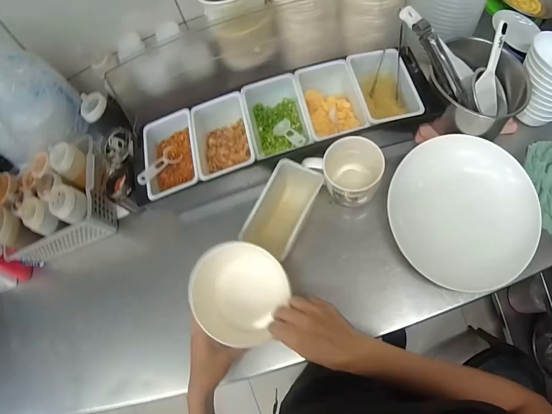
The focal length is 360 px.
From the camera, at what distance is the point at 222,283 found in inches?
19.26

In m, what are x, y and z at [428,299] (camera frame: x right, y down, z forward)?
(0.229, 0.142, 0.493)

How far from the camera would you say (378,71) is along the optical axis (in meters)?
0.55

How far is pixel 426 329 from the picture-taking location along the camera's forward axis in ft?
3.98

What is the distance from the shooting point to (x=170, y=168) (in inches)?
22.62

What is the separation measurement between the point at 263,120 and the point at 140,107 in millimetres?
225

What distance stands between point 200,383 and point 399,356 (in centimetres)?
26.1

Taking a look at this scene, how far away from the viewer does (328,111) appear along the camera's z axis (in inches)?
22.51

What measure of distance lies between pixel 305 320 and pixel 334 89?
1.294ft

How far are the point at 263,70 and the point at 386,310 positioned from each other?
1.588ft

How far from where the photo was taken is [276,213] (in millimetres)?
571

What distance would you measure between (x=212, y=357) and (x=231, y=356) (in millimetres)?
28

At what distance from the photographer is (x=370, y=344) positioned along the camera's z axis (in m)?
0.36

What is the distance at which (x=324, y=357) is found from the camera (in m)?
0.37

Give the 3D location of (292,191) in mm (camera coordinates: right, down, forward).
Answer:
(26, -25, 576)

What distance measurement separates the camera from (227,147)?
22.40 inches

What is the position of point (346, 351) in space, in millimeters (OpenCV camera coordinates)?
(73, 159, 363)
